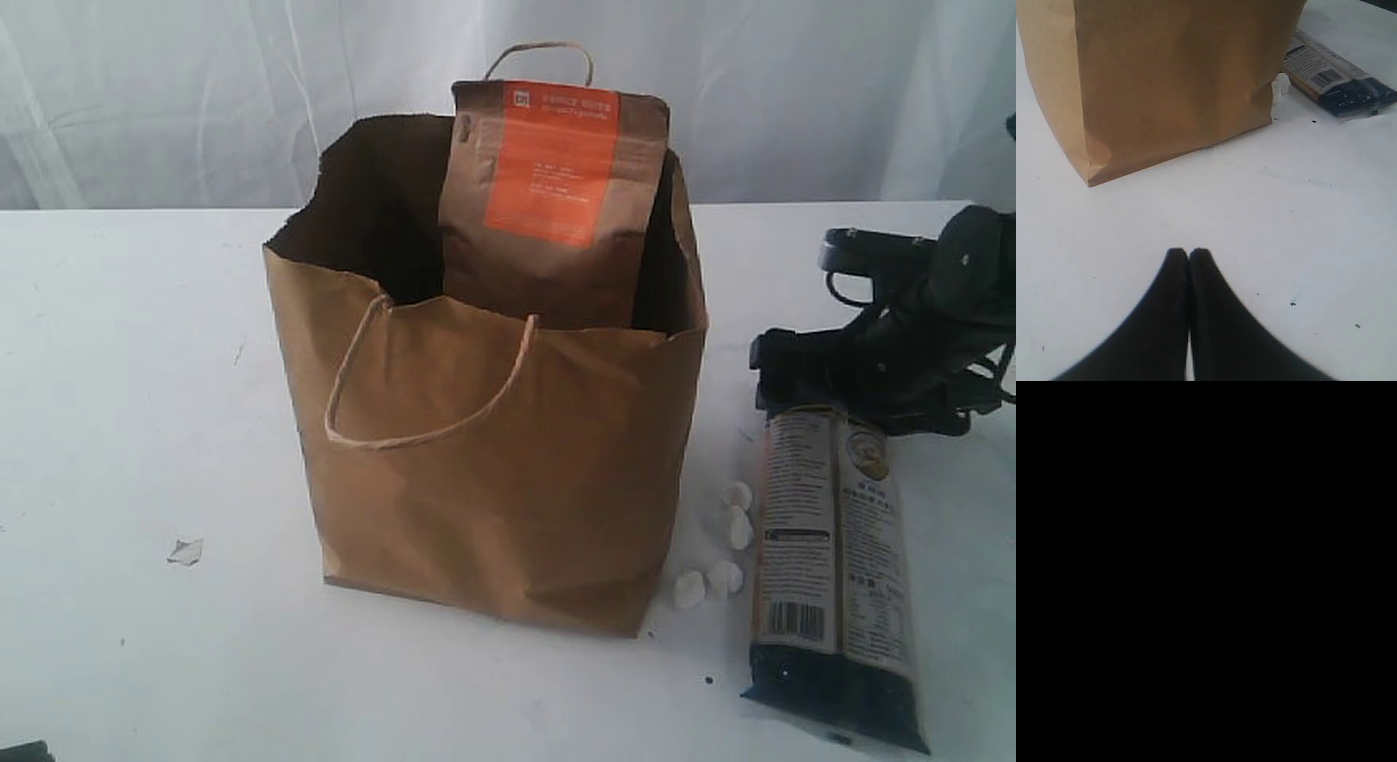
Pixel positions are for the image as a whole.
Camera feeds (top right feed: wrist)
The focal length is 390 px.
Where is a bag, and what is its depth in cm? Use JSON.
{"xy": [1160, 79], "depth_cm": 28.1}
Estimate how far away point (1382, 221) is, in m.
0.329
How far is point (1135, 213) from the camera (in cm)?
31.5
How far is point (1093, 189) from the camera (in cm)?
33.2
